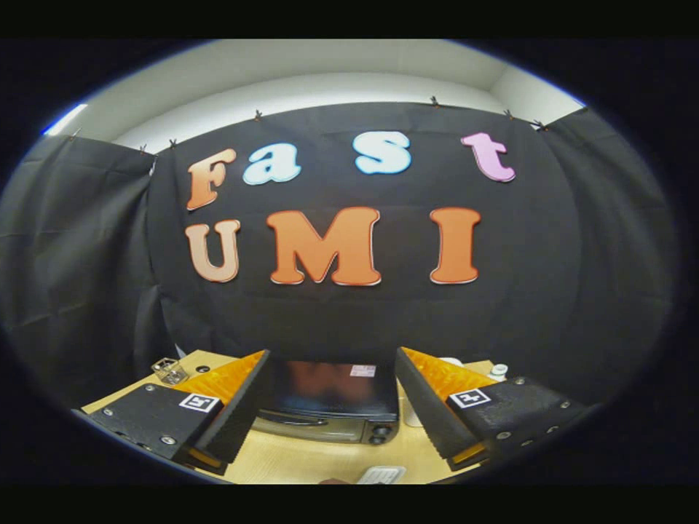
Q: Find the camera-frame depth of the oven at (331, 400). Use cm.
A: Approx. 39.7 centimeters.
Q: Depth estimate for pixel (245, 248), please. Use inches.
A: Approx. 31.8 inches.
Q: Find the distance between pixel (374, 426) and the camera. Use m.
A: Approx. 0.323 meters.
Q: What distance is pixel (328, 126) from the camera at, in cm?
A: Approx. 74.1 centimeters.
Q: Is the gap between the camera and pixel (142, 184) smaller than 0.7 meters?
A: No.
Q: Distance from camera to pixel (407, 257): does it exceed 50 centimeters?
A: Yes.
